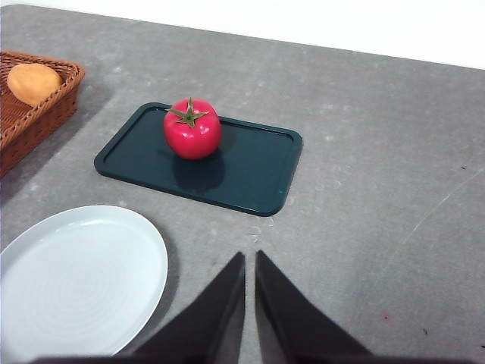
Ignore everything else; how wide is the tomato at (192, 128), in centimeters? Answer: 7.3
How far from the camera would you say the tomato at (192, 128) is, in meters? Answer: 0.434
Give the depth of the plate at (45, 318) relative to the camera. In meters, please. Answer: 0.331
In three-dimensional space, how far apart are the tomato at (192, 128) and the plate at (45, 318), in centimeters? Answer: 25.7
